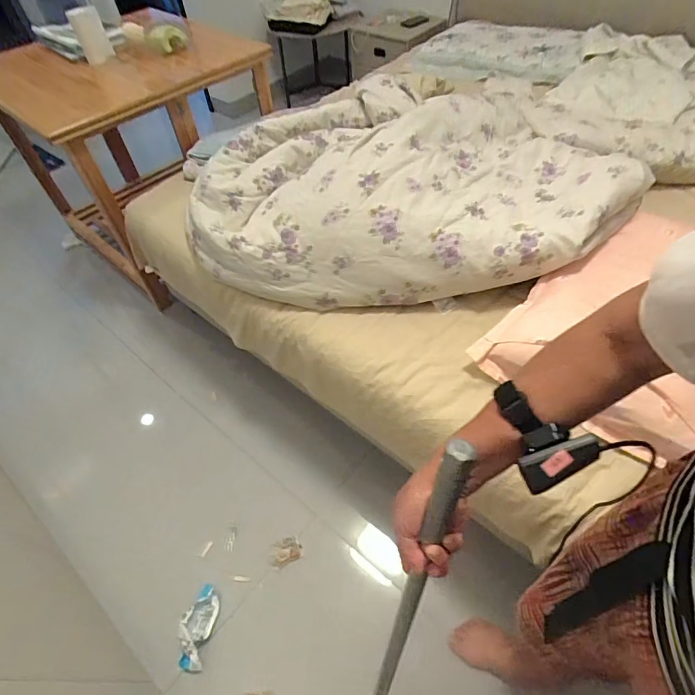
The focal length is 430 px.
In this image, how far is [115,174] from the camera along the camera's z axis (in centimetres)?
239.4

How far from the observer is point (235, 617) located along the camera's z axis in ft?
3.74

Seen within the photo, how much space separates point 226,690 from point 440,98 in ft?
5.33

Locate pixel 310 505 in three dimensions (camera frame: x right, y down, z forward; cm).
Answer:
(-11.4, 48.7, 133.7)

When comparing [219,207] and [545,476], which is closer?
[545,476]

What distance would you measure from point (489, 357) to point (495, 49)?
172.0 centimetres

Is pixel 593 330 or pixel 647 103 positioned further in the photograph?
pixel 647 103

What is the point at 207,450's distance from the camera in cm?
146.3

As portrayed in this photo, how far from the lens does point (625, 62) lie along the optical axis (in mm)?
1640

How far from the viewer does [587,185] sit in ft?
3.22

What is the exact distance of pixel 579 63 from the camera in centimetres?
169.2

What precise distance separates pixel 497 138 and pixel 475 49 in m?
1.08

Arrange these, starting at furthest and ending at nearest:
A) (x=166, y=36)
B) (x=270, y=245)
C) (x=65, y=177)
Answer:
(x=65, y=177) > (x=166, y=36) > (x=270, y=245)

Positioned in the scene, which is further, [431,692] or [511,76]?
[511,76]

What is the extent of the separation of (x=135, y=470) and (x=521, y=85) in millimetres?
2077

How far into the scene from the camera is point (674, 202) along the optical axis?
1239 mm

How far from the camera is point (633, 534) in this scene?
438 mm

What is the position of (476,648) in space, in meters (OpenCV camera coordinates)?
(0.301, 0.703, 1.015)

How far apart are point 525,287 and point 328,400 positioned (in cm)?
53.4

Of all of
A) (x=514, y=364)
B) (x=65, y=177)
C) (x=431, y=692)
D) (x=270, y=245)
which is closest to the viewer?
(x=514, y=364)

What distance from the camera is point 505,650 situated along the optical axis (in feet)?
3.28

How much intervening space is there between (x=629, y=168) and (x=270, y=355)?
973mm

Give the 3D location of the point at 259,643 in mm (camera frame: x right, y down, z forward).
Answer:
(-231, 771, 1133)
